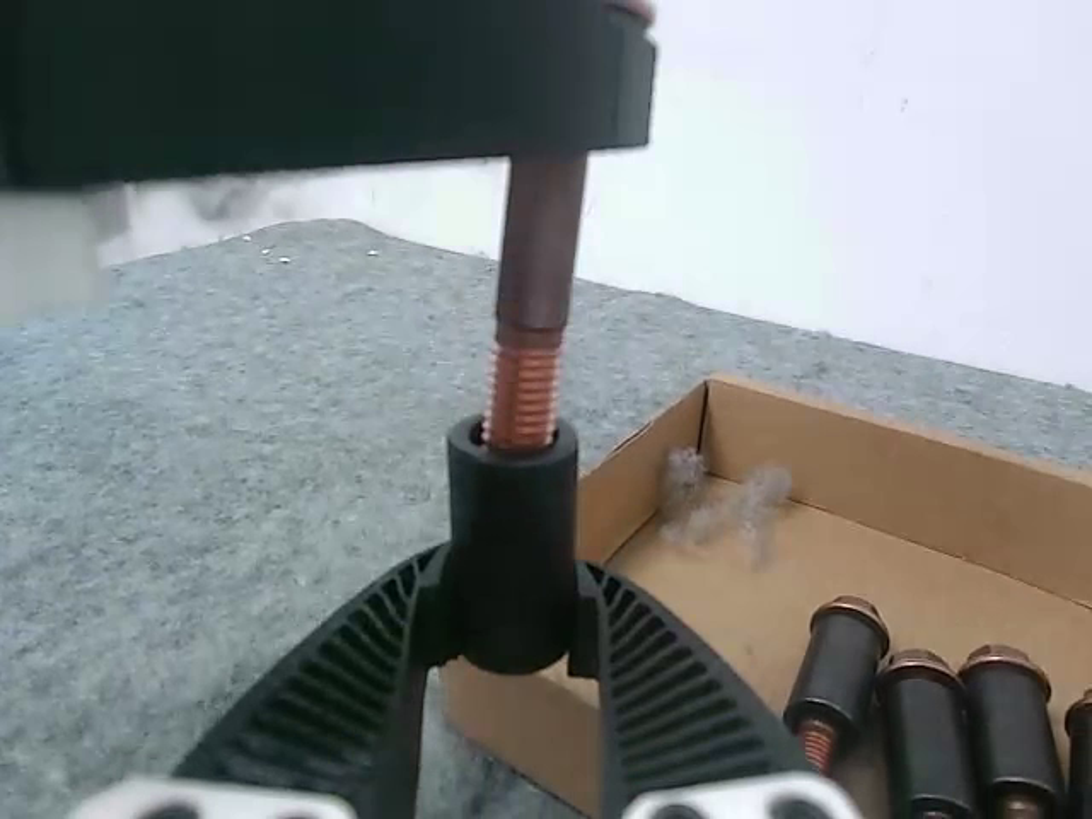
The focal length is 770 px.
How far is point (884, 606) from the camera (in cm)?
24.8
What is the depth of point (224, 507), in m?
0.286
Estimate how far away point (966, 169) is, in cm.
39.9
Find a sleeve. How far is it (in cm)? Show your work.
Location: (512, 545)
Edge pixels: (449, 543), (574, 549)
Size in pixels = √((574 − 449)² + (549 − 543)²) = 125 px
Actual size ≈ 1.8 cm
Depth = focal length × actual size ÷ size in pixels = 770 × 1.8 ÷ 125 = 11.1 cm
